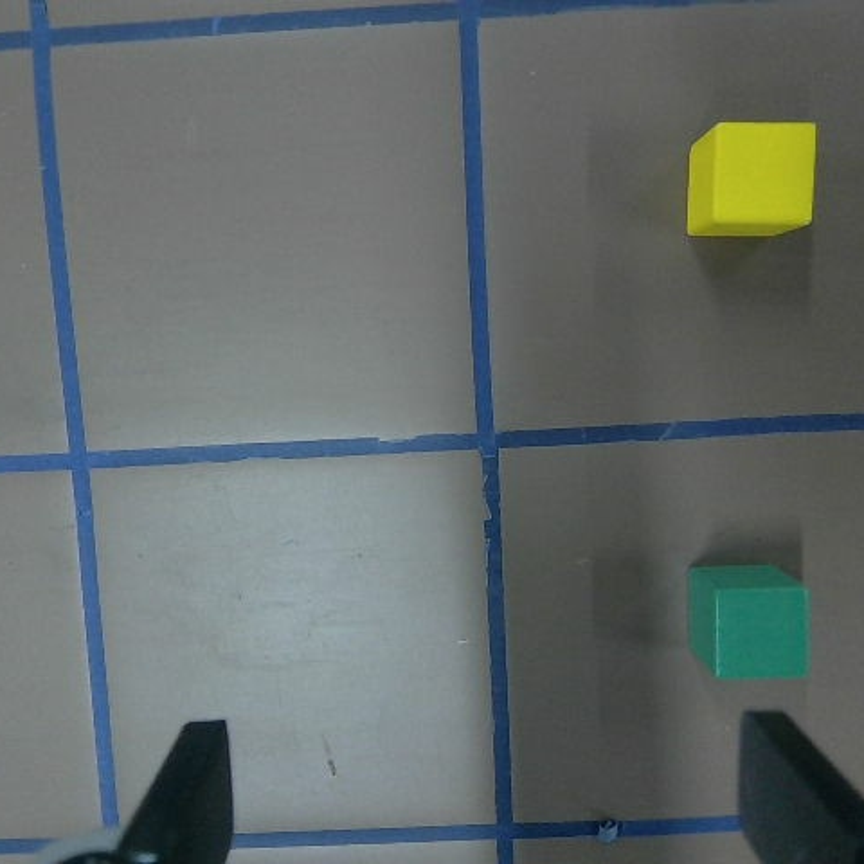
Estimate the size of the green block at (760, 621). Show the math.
Physical span ~ 6.1 cm
Edge pixels: (690, 621), (809, 621)
Span in pixels = 809 - 690 = 119 px
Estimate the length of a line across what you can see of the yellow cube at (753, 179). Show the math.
Physical span ~ 6.0 cm
Edge pixels: (690, 179), (812, 179)
Span in pixels = 812 - 690 = 122 px
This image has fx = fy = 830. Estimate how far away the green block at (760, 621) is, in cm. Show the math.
Distance from the camera = focal length * physical span / span in pixels = 830 * 6.1 / 119 = 42.5 cm
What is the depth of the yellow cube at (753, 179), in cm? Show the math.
Distance from the camera = focal length * physical span / span in pixels = 830 * 6.0 / 122 = 40.8 cm
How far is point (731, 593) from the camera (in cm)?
43.8
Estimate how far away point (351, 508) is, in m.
0.49
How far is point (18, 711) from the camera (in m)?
0.51
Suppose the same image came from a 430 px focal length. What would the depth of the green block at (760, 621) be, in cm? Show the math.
Distance from the camera = focal length * physical span / span in pixels = 430 * 6.1 / 119 = 22.0 cm
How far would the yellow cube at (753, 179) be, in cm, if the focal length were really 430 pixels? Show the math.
Distance from the camera = focal length * physical span / span in pixels = 430 * 6.0 / 122 = 21.1 cm
